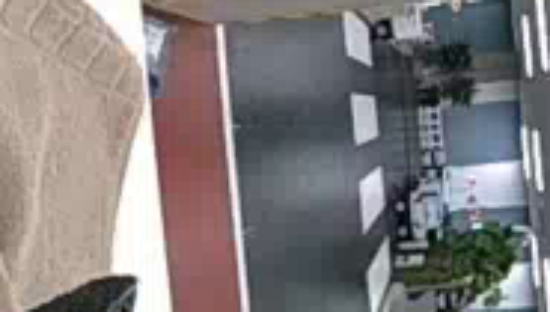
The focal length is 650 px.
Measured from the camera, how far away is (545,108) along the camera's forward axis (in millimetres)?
7713

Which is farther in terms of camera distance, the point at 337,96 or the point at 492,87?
the point at 492,87

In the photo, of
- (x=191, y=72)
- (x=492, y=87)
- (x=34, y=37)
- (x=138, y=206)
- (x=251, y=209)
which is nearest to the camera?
(x=34, y=37)

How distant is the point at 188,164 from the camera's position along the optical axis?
2.782m

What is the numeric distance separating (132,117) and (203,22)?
7.828 feet

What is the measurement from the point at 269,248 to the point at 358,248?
2.721m

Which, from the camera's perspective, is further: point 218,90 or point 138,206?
point 218,90

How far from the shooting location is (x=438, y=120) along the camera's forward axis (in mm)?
8642

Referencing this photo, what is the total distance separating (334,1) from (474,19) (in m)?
6.536

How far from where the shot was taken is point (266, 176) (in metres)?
3.810

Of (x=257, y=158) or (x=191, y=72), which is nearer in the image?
(x=191, y=72)

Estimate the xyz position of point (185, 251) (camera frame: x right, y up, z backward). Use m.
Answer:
(-0.339, -0.376, -2.706)

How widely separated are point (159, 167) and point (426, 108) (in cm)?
668.9

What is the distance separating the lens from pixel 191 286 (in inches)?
108.17

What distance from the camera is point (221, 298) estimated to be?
3.035 m

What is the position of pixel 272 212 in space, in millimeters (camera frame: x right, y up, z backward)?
(-1, -324, -3842)

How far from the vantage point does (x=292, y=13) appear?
8.934 feet

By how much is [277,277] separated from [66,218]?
346.2cm

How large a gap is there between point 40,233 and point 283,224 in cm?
365.7

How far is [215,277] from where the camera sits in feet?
9.777

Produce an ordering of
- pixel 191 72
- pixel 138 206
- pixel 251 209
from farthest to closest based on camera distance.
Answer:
pixel 251 209, pixel 191 72, pixel 138 206

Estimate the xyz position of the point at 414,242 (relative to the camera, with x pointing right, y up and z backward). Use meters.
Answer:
(1.850, -1.138, -8.398)

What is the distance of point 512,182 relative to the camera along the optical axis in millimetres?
8411
